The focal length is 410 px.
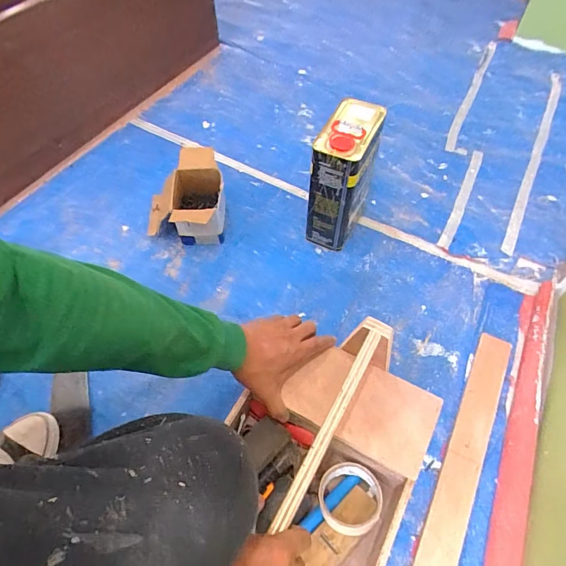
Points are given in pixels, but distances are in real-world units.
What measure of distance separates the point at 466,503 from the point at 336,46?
1.289m

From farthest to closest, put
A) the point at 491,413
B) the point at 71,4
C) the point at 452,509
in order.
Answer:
the point at 71,4 → the point at 491,413 → the point at 452,509

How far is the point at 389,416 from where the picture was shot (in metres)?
0.568

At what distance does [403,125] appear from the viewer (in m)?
1.054

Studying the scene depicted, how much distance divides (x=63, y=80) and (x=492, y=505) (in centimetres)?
119.5

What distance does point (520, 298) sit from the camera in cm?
77.4

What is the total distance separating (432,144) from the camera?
101.1 cm

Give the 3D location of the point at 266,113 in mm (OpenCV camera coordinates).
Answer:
(-45, -460, 1101)

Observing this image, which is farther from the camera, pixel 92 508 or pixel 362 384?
pixel 362 384

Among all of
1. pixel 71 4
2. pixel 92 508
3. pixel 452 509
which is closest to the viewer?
pixel 92 508

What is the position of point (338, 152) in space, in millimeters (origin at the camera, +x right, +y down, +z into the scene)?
(91, -214, 665)

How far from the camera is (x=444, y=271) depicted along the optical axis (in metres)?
0.818

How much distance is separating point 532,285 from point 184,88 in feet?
3.325

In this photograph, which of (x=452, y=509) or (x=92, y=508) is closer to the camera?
(x=92, y=508)

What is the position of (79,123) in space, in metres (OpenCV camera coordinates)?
(-0.514, -0.403, 1.026)

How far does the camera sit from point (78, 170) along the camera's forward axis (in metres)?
1.003

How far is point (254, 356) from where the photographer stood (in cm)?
54.6

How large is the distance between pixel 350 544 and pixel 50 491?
0.399m

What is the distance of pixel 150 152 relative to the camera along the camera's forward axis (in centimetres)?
104.4

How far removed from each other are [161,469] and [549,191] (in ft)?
3.258

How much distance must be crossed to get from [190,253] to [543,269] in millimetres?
719

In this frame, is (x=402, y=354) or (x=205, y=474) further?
(x=402, y=354)

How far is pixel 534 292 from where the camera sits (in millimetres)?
775
